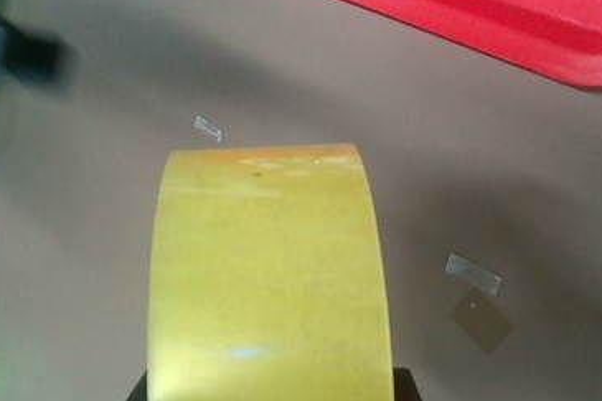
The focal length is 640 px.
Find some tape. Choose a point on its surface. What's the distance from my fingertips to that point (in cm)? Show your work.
Where the fingertips would meet: pixel (285, 400), depth ≈ 16.4 cm
Tape: pixel (269, 358), depth ≈ 13.5 cm
Ahead = object depth − fingertip depth = 13.5 − 16.4 = -2.9 cm
Right of the fingertips ≈ -0.1 cm
Down from the fingertips ≈ -1.9 cm
Total distance = √(ahead² + right² + down²) = √((-2.9)² + (-0.1)² + (-1.9)²) = 3.5 cm
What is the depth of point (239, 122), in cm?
42.6
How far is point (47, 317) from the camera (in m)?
0.586
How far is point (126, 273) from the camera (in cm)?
51.2
